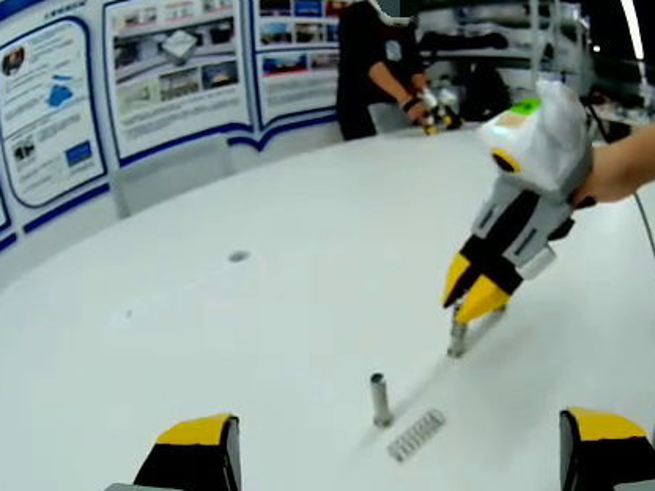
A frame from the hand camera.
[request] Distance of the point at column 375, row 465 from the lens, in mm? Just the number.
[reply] 214
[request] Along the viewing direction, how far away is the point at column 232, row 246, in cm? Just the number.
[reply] 59.4
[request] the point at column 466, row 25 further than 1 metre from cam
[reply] yes
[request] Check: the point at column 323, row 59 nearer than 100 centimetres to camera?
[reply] no
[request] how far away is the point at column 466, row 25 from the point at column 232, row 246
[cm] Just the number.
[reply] 259.9
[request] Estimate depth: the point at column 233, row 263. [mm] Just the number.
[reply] 536
